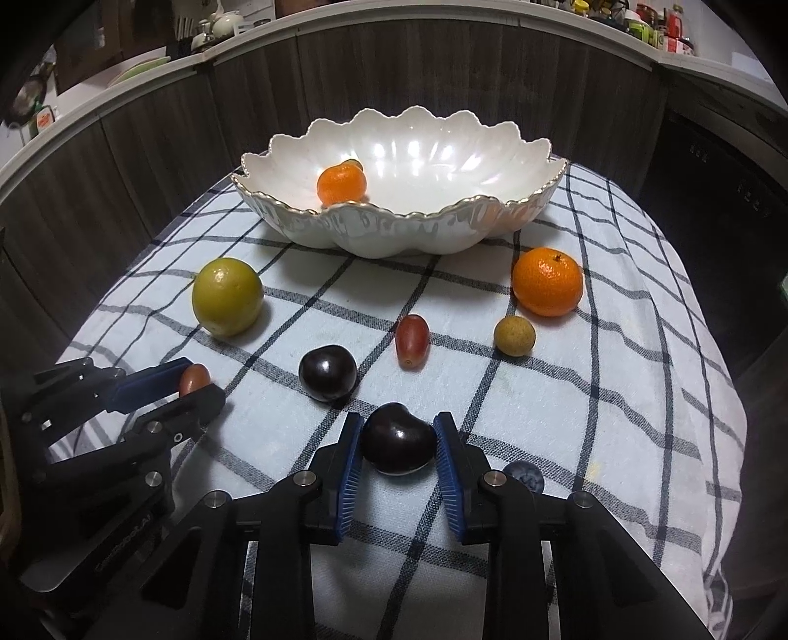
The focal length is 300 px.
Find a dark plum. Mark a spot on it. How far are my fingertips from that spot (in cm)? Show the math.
Where the fingertips would meet: at (401, 423), depth ~ 12.9 cm
Dark plum: at (398, 439), depth ~ 10.6 cm
Ahead = object depth - fingertip depth = 10.6 - 12.9 = -2.3 cm
Right of the fingertips ~ -0.1 cm
Down from the fingertips ~ 0.0 cm
Straight-line distance = sqrt(ahead**2 + right**2 + down**2) = sqrt((-2.3)**2 + (-0.1)**2 + 0.0**2) = 2.3 cm
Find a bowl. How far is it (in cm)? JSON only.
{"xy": [394, 232], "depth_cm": 15.4}
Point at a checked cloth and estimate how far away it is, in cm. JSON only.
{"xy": [615, 394], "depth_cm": 13.5}
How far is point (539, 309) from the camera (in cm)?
16.4
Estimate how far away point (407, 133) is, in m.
0.31
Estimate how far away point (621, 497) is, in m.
0.10
